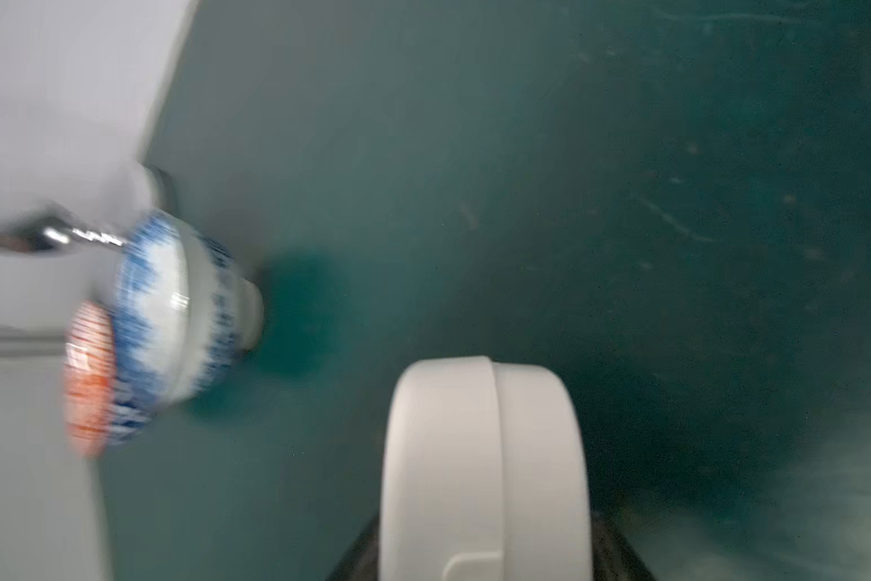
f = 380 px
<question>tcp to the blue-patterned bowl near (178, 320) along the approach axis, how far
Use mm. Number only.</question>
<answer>128</answer>
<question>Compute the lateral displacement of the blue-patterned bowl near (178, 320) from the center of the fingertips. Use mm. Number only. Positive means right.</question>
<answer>-177</answer>
